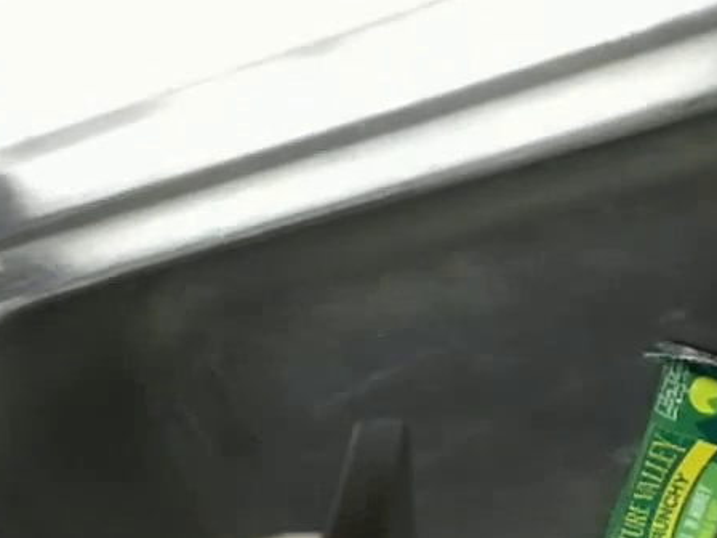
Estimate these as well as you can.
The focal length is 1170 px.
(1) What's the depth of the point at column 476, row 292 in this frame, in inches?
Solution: 17.0 in.
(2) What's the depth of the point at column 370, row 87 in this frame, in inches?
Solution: 11.7 in.
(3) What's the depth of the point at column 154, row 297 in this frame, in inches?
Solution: 17.9 in.
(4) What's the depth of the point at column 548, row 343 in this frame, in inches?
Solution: 16.9 in.
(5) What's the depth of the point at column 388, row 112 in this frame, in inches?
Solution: 11.7 in.
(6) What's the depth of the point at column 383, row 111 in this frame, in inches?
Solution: 11.7 in.
